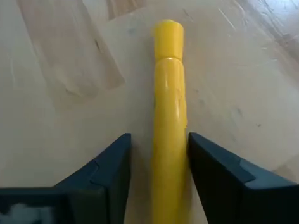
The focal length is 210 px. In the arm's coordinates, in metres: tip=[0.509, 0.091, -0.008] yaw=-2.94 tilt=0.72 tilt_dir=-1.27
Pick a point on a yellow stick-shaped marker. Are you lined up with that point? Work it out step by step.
Yellow stick-shaped marker: at (168, 104)
Where the gripper would land if lowered straight down: (163, 143)
Offset right in the picture ≈ 0.002 m
Offset up in the picture ≈ 0.016 m
Picture right, in the arm's axes = (cos(yaw), sin(yaw)) = (cos(-2.94), sin(-2.94)) = (-0.980, -0.200)
Picture up, in the arm's axes = (-sin(yaw), cos(yaw)) = (0.200, -0.980)
Move = offset right × picture right + offset up × picture up = 0.002 × (-0.980, -0.200) + 0.016 × (0.200, -0.980) = (0.001, -0.016) m
Target = tip + move = (0.509, 0.091) + (0.001, -0.016) = (0.510, 0.075) m
Distance to move = √(0.001² + (-0.016)²) = 0.016 m
Lined up (within 0.02 m)? 0.016 < 0.02, so yes
